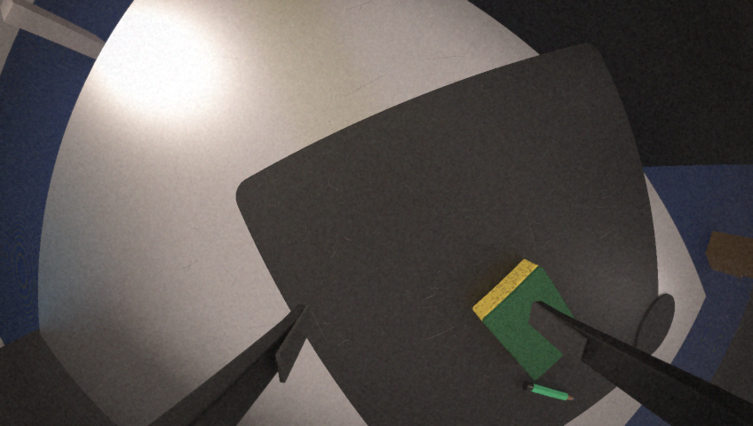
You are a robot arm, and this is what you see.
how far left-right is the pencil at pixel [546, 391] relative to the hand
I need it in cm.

Maybe 15.8 cm right.

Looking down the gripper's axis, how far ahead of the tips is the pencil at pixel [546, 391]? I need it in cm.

Something like 9.8 cm.

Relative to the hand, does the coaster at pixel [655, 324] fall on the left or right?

The coaster at pixel [655, 324]? right.

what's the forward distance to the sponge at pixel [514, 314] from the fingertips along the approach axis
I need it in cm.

I'd say 7.3 cm.

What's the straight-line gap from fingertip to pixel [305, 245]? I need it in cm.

I estimate 12.6 cm.

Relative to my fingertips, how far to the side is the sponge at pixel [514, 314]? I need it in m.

Probably 0.083 m right.

